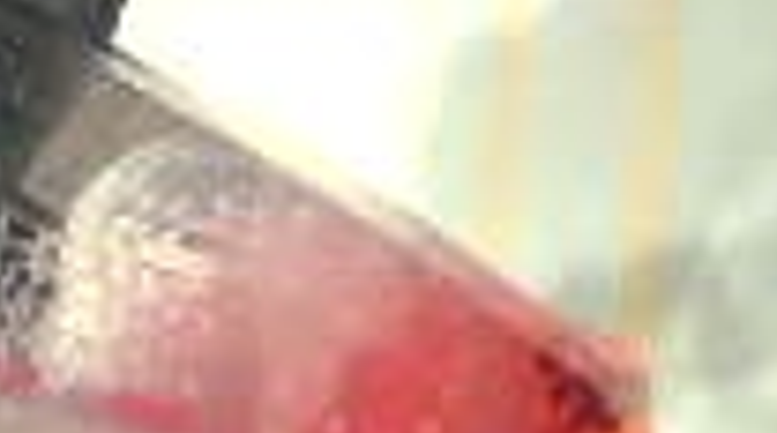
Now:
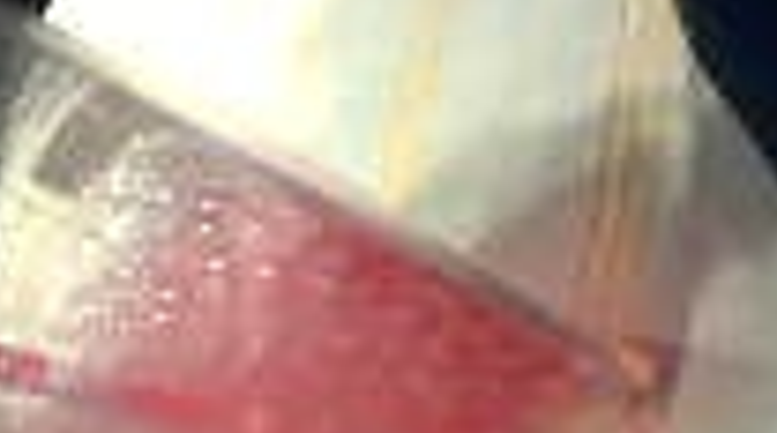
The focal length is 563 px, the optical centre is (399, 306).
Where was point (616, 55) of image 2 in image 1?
out of view
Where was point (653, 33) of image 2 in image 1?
out of view
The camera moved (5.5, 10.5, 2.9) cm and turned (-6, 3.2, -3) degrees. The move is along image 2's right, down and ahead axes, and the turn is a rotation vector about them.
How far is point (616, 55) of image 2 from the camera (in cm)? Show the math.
In image 1: out of view, so can't triangulate
Depth by eye ~ 11.3 cm
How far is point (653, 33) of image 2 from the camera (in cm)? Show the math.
In image 1: out of view, so can't triangulate
Depth by eye ~ 10.7 cm
